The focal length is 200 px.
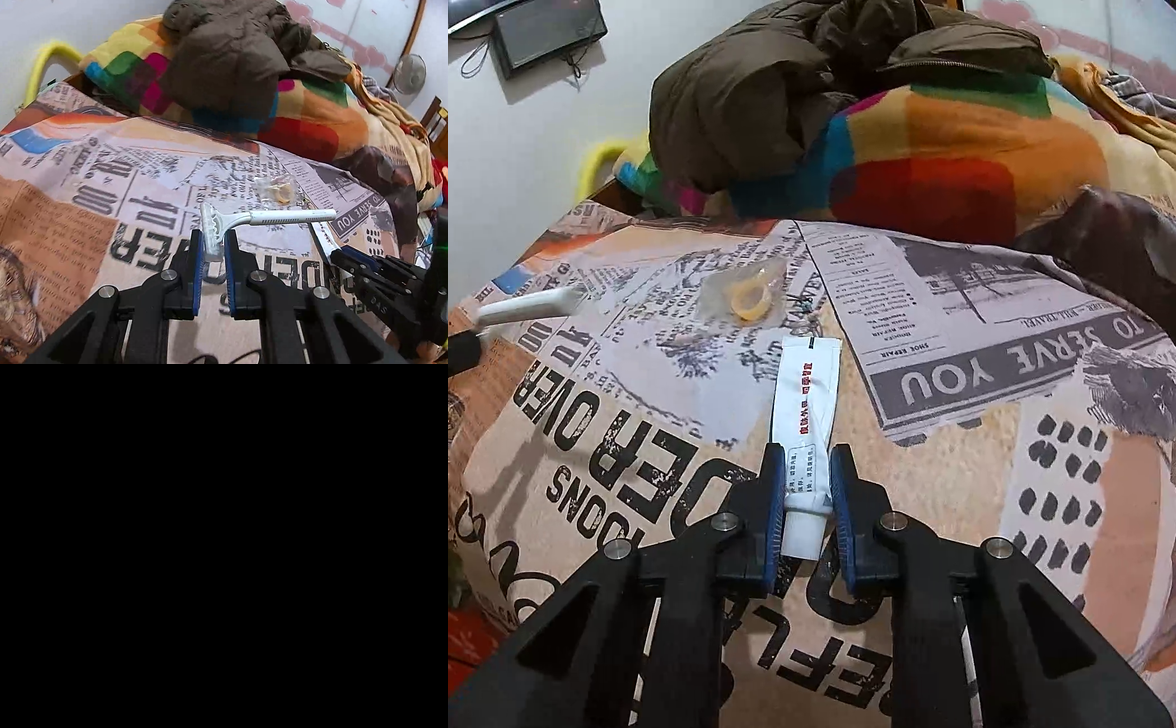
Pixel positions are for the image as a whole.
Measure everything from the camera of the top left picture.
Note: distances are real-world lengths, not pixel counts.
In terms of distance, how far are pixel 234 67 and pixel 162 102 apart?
0.22 metres

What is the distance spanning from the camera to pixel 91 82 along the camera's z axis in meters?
0.47

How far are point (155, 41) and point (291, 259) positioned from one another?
1.948ft

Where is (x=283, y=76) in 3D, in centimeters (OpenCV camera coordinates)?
(13.6, -23.5, 39.6)

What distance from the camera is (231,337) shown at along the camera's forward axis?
143 mm

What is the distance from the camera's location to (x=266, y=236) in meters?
0.22

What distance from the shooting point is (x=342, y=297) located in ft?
0.60

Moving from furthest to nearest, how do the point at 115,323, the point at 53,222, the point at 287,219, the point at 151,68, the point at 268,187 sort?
the point at 151,68, the point at 268,187, the point at 53,222, the point at 287,219, the point at 115,323

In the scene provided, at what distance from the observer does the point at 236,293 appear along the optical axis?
0.07 metres

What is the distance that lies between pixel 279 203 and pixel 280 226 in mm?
33

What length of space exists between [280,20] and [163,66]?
0.31 m

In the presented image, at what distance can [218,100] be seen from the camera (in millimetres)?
300

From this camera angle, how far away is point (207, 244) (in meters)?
0.11

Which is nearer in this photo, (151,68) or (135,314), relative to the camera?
(135,314)

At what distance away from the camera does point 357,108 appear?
42.3 centimetres

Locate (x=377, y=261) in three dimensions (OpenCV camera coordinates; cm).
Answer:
(18.2, 9.2, 17.4)

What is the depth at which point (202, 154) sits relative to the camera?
28.6 centimetres

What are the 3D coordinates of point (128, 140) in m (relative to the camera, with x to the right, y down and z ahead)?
(-0.142, -0.063, 0.275)

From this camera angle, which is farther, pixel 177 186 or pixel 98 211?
pixel 177 186

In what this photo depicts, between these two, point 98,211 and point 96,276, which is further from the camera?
point 98,211

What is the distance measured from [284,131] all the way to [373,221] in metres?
0.24

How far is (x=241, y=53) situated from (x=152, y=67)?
0.30 metres

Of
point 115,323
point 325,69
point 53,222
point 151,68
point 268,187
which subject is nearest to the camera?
point 115,323
